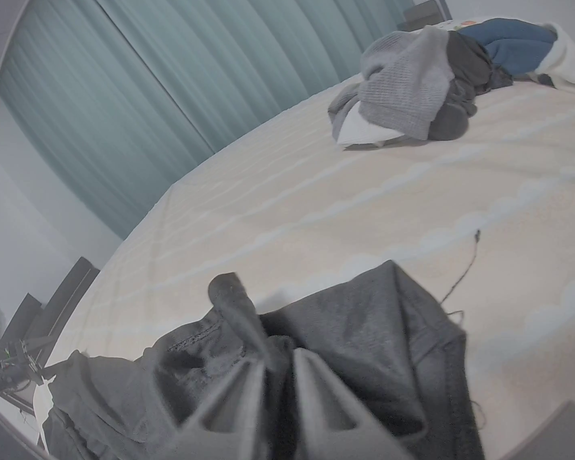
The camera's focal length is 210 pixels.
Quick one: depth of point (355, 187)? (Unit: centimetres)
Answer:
20.6 cm.
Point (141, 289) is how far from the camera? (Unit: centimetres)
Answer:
Around 30.5 cm.
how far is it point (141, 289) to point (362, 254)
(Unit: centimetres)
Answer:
About 35.7 cm, straight-line.
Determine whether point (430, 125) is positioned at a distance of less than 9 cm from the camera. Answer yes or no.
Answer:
No.
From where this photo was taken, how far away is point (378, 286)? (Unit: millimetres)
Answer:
Close to 108 mm.
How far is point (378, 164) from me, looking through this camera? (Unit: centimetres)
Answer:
Close to 21.5 cm.
